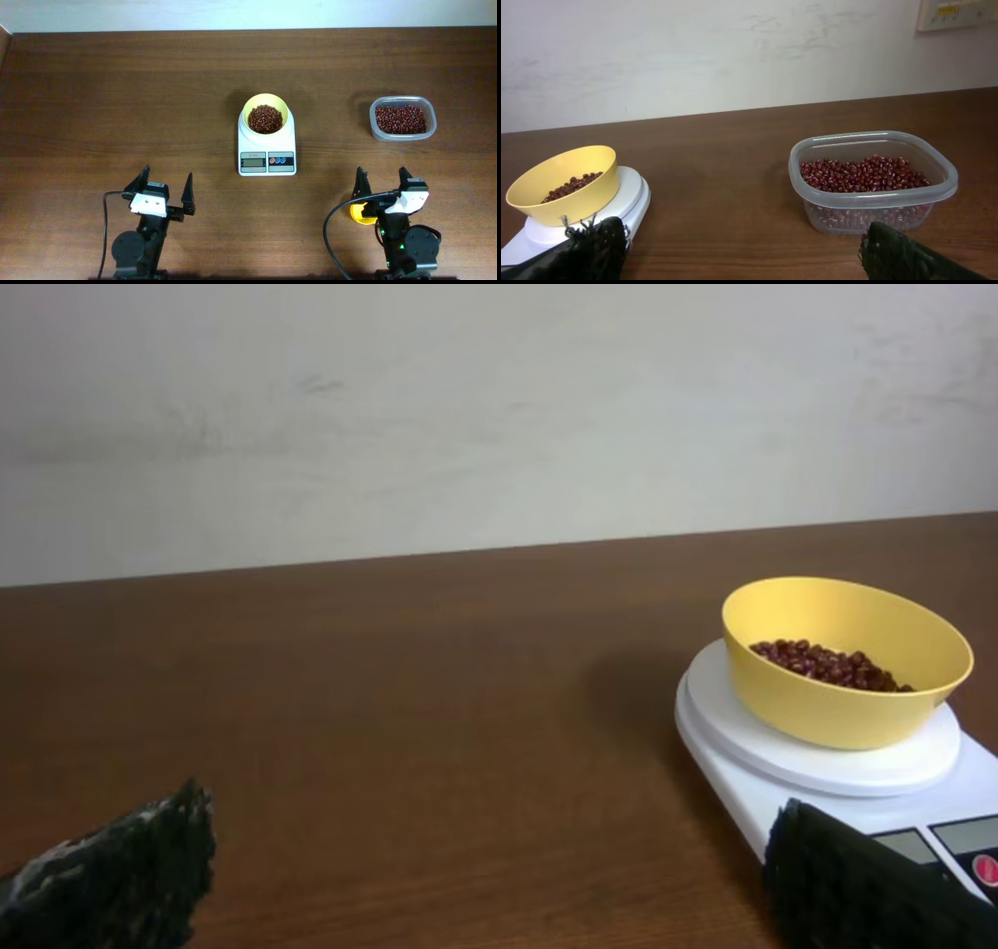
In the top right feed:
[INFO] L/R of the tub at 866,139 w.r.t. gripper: right
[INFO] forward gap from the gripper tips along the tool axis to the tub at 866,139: 22.3 cm
